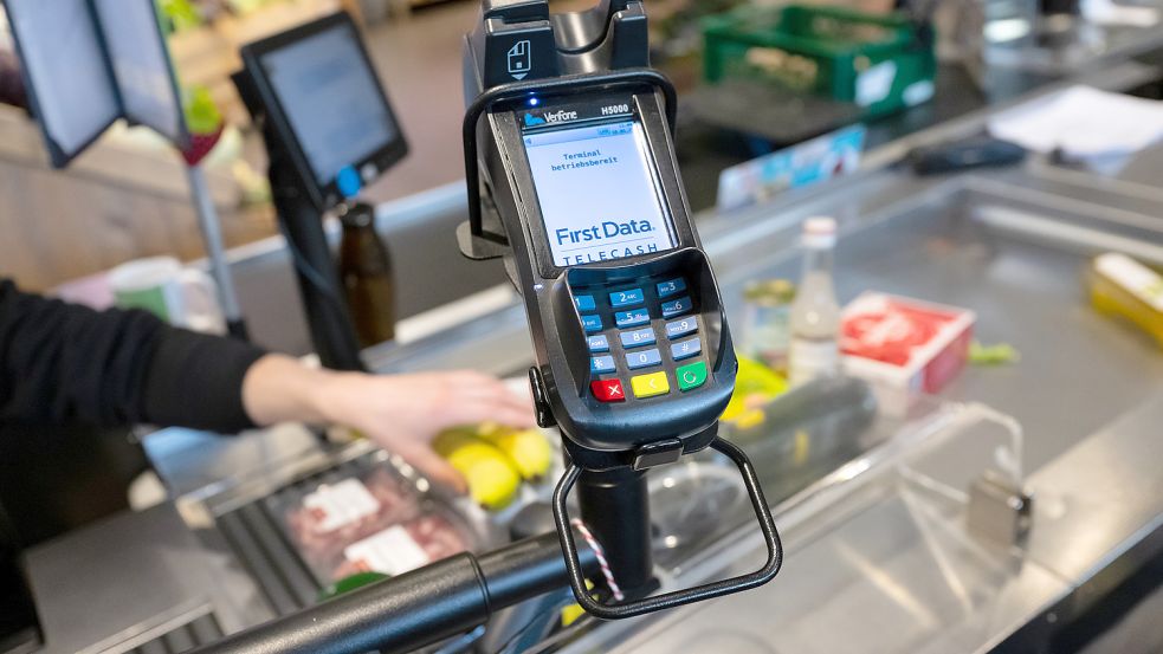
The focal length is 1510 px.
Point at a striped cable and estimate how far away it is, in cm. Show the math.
Location: (600, 558)
Edge pixels: (577, 518), (621, 600)
Size in the image = sqrt((621 - 577)^2 + (600 - 518)^2) = 93 px
Physical size: about 8.1 cm
Distance = focal length * physical size / size in the image = 1510 * 8.1 / 93 = 131.5 cm
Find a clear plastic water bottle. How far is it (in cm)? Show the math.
Location: (815, 308)
Edge pixels: (811, 380), (820, 218)
Size in the image = sqrt((820 - 811)^2 + (380 - 218)^2) = 162 px
Physical size: about 20.2 cm
Distance = focal length * physical size / size in the image = 1510 * 20.2 / 162 = 188.3 cm
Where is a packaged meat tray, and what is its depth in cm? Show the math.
Location: (367, 523)
Edge pixels: (270, 513), (476, 535)
Size in the image = sqrt((476 - 270)^2 + (535 - 513)^2) = 207 px
Physical size: about 23.0 cm
Distance = focal length * physical size / size in the image = 1510 * 23.0 / 207 = 167.8 cm
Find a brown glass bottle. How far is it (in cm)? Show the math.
Location: (367, 277)
Edge pixels: (356, 204), (378, 342)
Size in the image = sqrt((378 - 356)^2 + (342 - 204)^2) = 140 px
Physical size: about 18.3 cm
Distance = focal length * physical size / size in the image = 1510 * 18.3 / 140 = 197.4 cm
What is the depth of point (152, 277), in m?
1.957
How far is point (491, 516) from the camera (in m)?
1.626
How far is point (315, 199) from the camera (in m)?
1.747
